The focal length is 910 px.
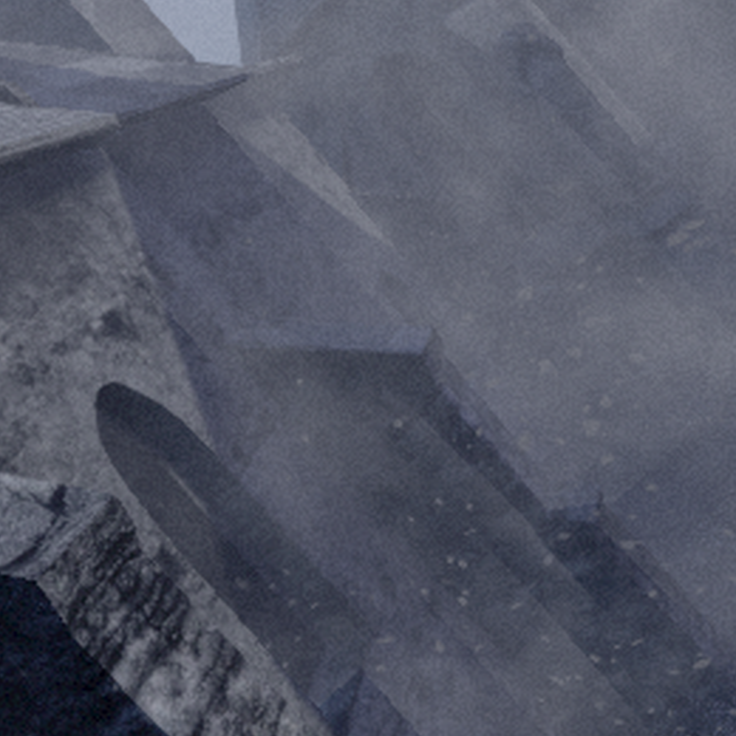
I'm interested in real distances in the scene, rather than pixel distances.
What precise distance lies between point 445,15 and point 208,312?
7.41 metres

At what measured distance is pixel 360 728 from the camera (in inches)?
246

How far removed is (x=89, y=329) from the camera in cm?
633

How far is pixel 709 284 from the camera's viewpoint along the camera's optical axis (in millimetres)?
12700

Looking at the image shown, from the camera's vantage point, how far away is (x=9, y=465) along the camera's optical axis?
503 centimetres

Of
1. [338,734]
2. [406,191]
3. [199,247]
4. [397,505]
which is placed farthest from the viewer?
[406,191]

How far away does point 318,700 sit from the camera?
21.7 feet

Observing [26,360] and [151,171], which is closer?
[26,360]

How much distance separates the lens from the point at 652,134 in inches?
554

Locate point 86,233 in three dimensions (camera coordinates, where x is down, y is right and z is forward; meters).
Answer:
(-1.10, -2.30, 7.00)

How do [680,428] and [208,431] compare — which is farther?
[680,428]

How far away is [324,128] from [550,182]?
137 inches

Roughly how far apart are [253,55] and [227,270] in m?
7.29

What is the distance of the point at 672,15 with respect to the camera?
1386 cm

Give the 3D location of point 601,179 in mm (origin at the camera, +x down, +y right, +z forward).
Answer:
(-2559, 2958, 12984)

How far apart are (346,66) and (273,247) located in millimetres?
4630

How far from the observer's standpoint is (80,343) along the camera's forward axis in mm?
6167

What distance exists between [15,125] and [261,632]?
4.40 meters

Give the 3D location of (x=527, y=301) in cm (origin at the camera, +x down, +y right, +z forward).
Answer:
(-101, 218, 1405)

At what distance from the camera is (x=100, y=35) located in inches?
675

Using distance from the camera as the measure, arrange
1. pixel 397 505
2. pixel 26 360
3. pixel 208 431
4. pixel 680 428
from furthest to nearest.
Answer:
pixel 680 428 > pixel 397 505 > pixel 208 431 > pixel 26 360

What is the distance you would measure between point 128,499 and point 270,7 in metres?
10.7

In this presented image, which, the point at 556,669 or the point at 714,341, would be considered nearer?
the point at 556,669
